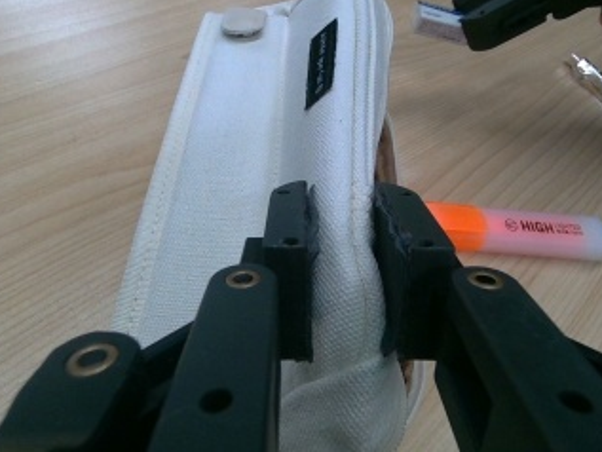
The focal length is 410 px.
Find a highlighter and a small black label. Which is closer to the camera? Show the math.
Highlighter: pixel (521, 232), depth ≈ 21.6 cm
Small black label: pixel (325, 40), depth ≈ 16.9 cm
Comparison: 16.9 < 21.6
Answer: small black label
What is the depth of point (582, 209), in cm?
25.2
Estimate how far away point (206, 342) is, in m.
0.061
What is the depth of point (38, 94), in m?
0.217
